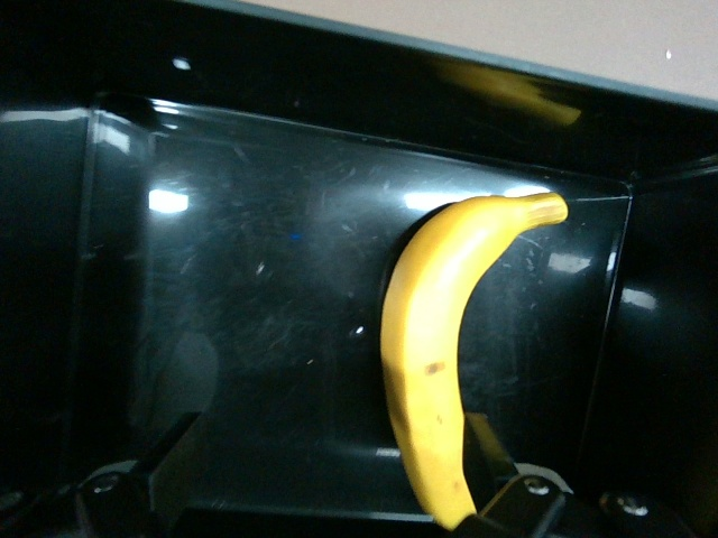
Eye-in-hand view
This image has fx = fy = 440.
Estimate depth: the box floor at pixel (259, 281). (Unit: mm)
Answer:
About 234 millimetres from the camera.
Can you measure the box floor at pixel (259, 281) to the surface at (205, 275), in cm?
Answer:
They're about 2.8 centimetres apart.
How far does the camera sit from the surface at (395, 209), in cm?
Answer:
23.9 centimetres from the camera.
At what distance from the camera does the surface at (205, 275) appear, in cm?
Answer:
Estimated at 23.1 centimetres.
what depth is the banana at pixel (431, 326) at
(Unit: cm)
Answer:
Depth: 20.5 centimetres.
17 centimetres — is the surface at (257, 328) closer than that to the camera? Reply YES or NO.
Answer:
NO
